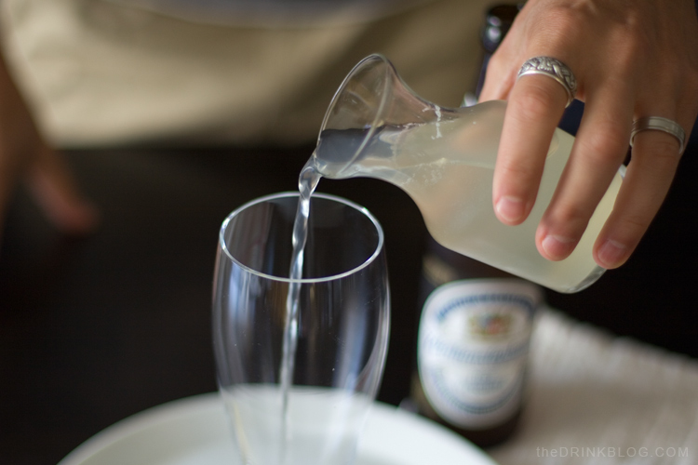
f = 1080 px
What's the grasp width for the glass carafe? -> 5.8 cm
I'm curious how long the glass carafe is. -> 12.3 cm
who is bigger, the silver ring at pixel column 553, row 73 or the glass rim at pixel column 315, row 195? -> the glass rim
Tell me the distance from the viewpoint to the glass rim at pixel column 315, row 195. -> 44.5 cm
